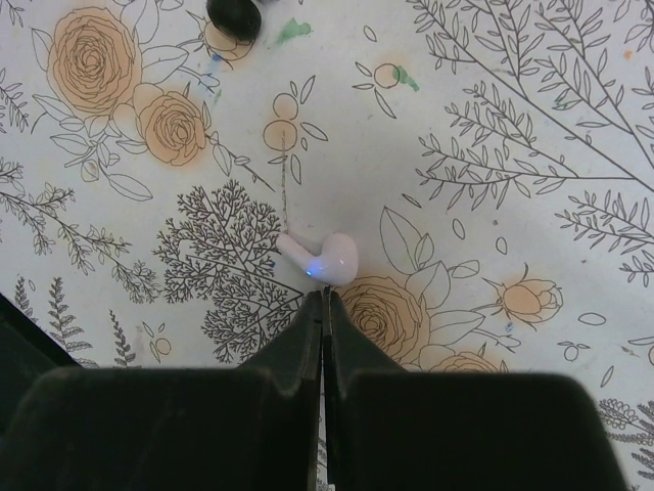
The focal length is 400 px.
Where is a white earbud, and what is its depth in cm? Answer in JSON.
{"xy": [334, 268], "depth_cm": 14.6}
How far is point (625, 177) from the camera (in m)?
0.126
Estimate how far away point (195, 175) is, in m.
0.154
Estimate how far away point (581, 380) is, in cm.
14.1
